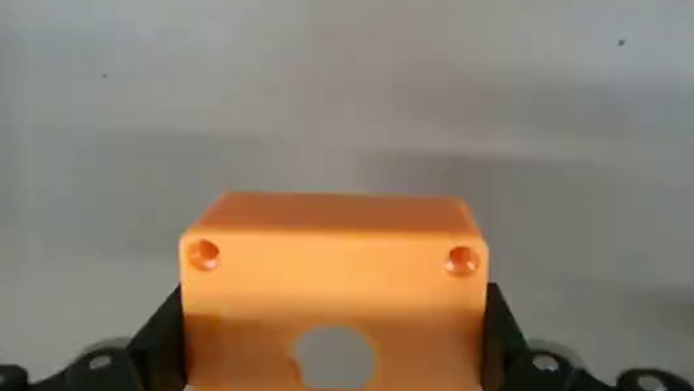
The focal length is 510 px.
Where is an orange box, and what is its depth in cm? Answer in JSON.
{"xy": [277, 266], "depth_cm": 12.4}
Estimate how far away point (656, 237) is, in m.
0.32
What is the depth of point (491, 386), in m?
0.12
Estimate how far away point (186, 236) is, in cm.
12.3
